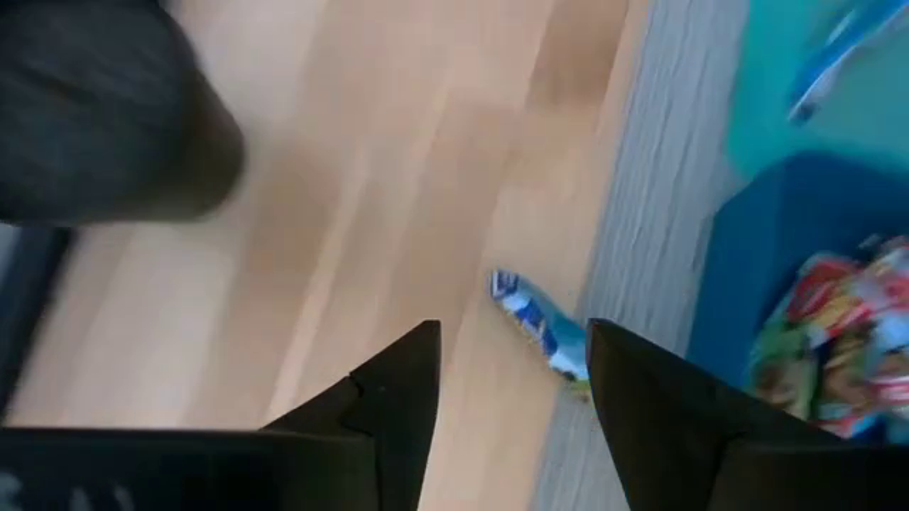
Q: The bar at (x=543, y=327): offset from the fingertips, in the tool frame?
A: You'd move 1.5 inches right, 2.7 inches down and 5.4 inches forward.
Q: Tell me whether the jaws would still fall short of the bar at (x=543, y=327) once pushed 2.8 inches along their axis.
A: Yes.
